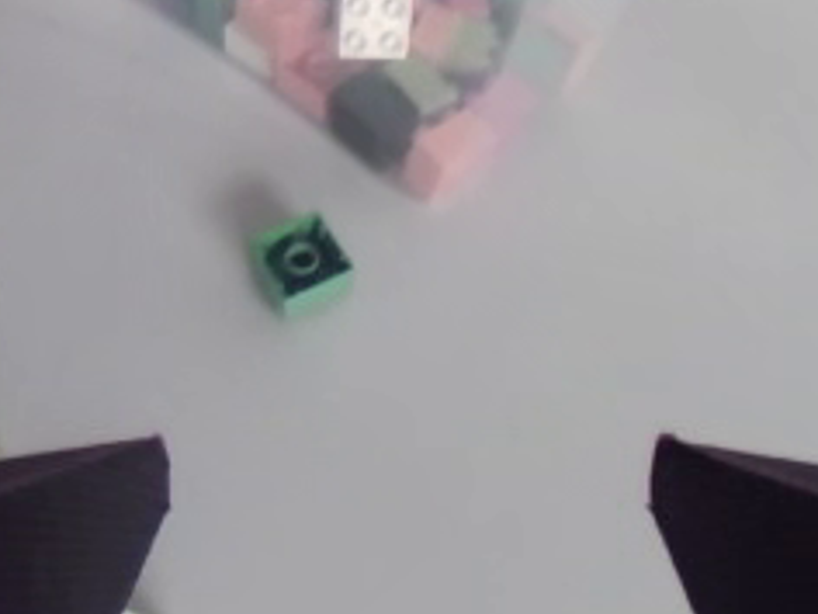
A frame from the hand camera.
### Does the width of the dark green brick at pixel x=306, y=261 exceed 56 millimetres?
No.

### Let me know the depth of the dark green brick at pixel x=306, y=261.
31.2 centimetres.

